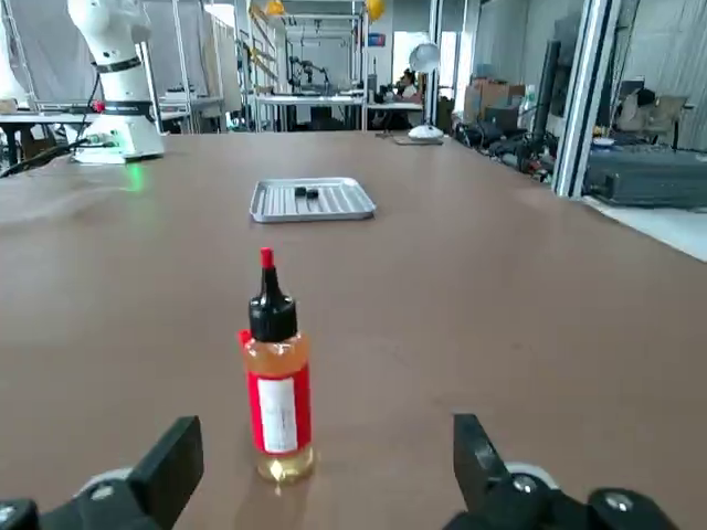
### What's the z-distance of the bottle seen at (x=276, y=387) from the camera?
20.4 cm.

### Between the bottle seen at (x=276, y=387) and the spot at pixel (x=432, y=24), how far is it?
180.8 cm.

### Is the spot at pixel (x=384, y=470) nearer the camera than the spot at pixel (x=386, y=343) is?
Yep.

